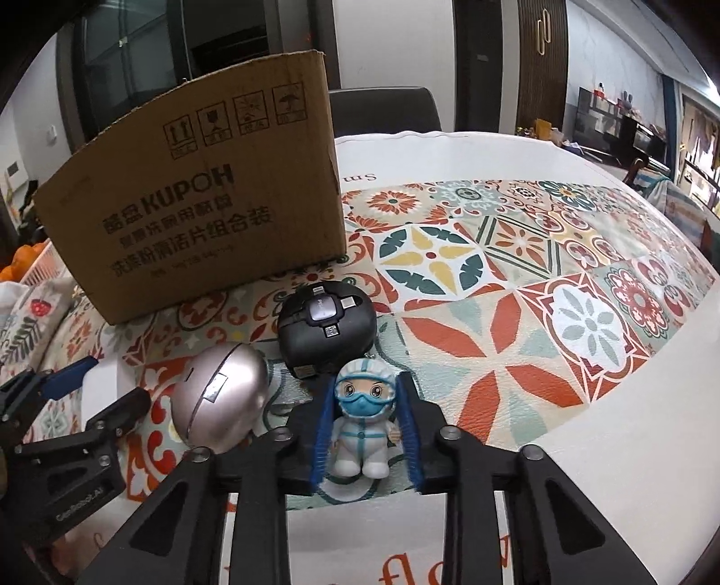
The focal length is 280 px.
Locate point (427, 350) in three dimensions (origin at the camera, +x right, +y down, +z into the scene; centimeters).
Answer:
(3.5, 2.2, 14.9)

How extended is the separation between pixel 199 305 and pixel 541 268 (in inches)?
10.66

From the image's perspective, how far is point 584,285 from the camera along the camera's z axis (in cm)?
17.3

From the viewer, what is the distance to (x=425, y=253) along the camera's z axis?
0.21 metres

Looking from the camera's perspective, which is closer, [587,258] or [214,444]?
[214,444]

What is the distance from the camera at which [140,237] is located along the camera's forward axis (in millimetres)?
135

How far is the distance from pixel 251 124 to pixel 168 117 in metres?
0.05

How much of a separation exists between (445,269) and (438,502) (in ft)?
0.49

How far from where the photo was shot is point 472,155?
0.39 m

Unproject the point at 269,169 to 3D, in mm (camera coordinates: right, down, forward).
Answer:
(-54, -80, 138)

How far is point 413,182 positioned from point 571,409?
28.8 centimetres

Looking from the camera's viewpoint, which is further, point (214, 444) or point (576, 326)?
point (576, 326)

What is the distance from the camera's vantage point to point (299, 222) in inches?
6.72

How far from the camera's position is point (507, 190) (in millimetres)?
290

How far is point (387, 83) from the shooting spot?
986 mm

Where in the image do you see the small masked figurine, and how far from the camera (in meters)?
(363, 427), 0.103 meters

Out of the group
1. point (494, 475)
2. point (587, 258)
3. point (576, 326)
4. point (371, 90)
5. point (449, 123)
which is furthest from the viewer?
point (449, 123)

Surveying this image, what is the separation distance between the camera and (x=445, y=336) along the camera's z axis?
15.4cm
